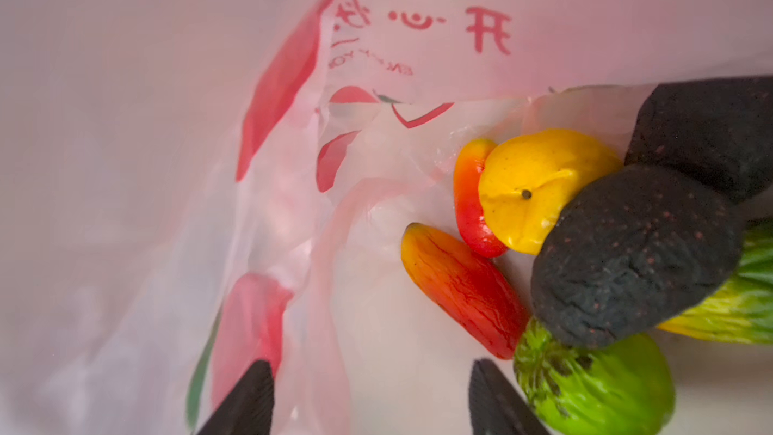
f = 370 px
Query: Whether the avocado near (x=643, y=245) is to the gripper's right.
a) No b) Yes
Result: b)
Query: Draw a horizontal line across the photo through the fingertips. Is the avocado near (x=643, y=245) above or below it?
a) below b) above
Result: b)
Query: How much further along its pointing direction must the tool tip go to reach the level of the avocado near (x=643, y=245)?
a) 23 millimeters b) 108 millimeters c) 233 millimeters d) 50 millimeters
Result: d)
